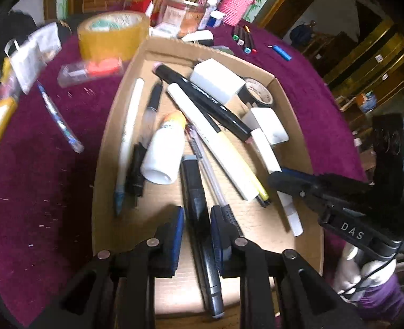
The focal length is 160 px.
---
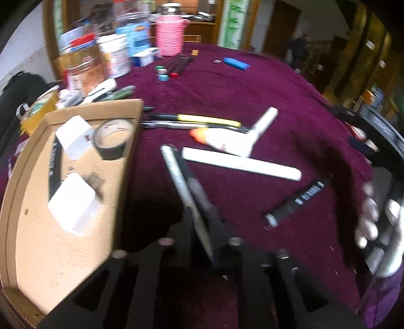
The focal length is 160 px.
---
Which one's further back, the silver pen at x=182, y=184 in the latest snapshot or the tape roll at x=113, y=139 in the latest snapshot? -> the tape roll
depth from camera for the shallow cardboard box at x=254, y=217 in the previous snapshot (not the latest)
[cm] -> 15.1 cm
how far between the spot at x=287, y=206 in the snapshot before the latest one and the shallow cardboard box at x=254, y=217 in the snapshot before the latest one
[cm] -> 3.8 cm
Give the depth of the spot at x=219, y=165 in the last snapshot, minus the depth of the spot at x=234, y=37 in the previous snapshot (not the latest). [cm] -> -13.5 cm
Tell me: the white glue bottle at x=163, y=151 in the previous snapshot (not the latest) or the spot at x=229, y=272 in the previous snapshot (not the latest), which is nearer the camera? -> the spot at x=229, y=272 in the previous snapshot (not the latest)
